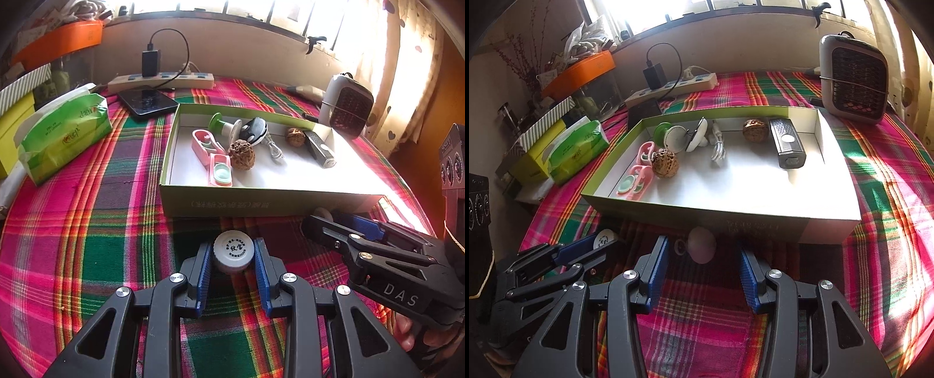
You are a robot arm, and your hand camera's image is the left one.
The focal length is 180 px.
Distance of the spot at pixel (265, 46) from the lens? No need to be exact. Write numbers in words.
Seventeen inches.
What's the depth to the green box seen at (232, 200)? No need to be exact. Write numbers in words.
Five inches.
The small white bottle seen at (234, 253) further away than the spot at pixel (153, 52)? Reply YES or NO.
NO.
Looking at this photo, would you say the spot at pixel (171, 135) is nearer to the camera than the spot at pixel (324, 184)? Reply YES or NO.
YES.
